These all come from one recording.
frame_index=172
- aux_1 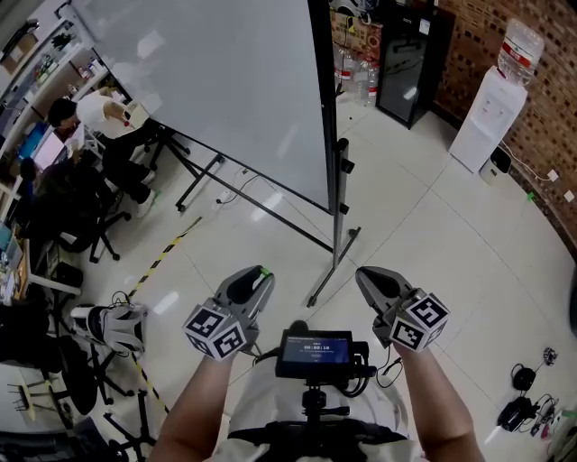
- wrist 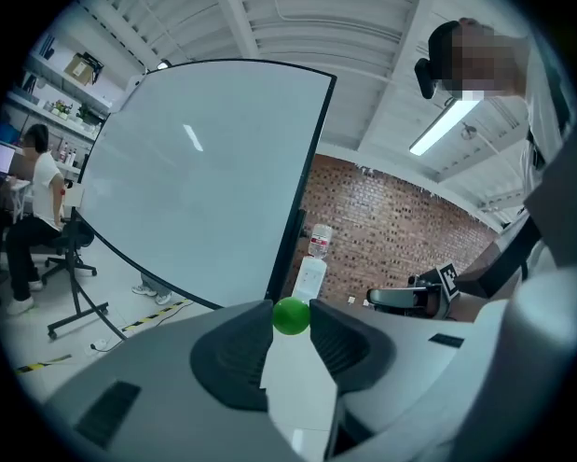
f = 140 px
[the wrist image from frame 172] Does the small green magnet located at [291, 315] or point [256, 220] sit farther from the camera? point [256, 220]
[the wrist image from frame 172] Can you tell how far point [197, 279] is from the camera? 33.2 cm
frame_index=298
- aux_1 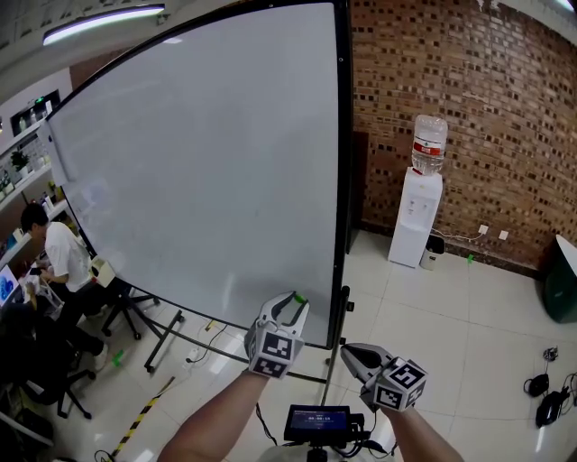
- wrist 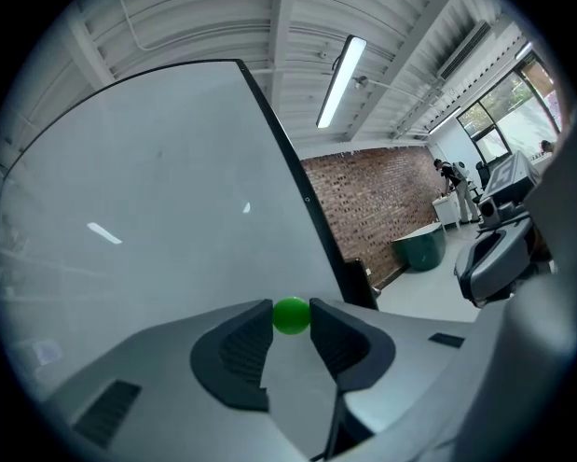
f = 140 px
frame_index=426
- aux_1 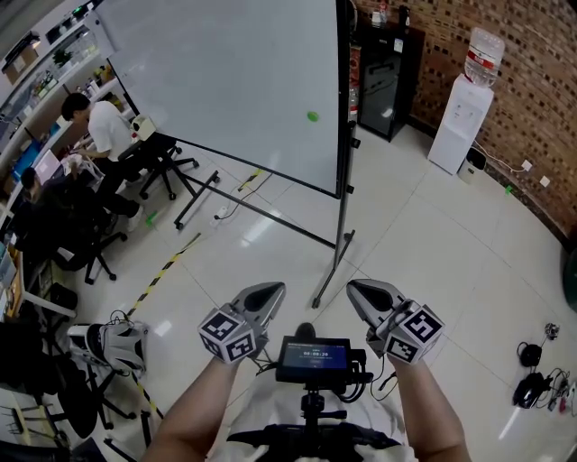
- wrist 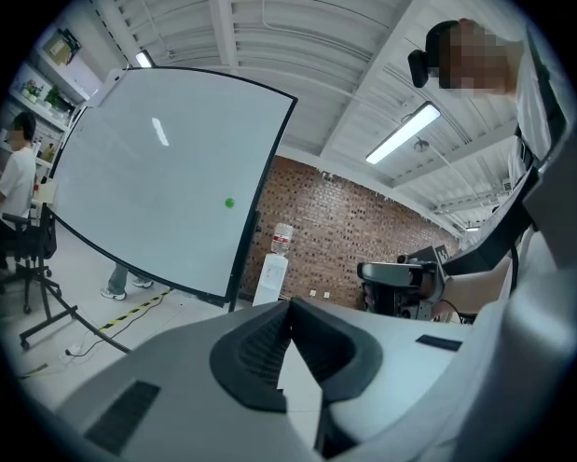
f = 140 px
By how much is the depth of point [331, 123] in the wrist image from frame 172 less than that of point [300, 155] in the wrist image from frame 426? 51.7 cm
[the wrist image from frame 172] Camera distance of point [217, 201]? 33.6 cm
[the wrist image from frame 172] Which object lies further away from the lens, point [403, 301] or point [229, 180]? point [229, 180]
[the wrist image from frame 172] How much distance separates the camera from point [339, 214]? 207.0 cm
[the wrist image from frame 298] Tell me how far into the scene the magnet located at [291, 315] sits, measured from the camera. 10.7 cm
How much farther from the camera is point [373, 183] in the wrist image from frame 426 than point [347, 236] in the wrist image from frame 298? 41.7 cm
